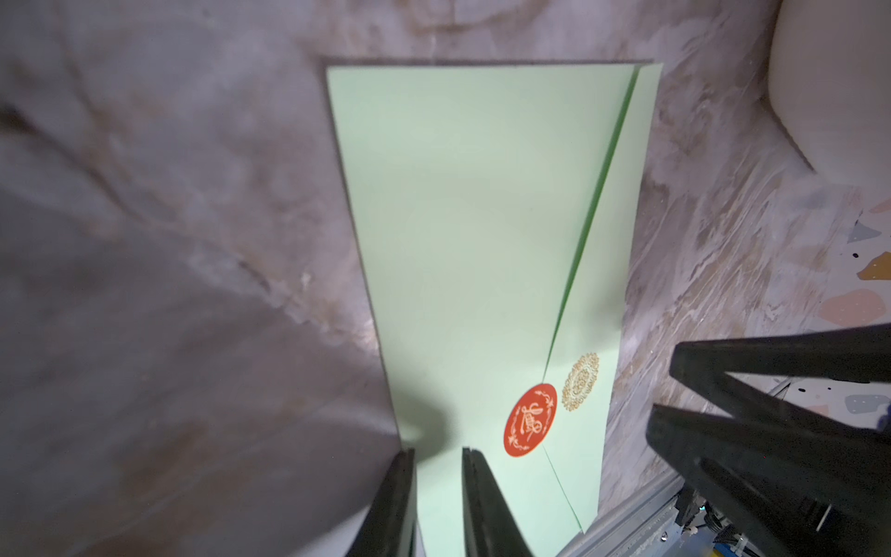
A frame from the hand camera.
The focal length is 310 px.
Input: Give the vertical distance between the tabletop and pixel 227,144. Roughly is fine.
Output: 0 cm
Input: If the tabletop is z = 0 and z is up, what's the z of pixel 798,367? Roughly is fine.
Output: 5 cm
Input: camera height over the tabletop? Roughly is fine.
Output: 7 cm
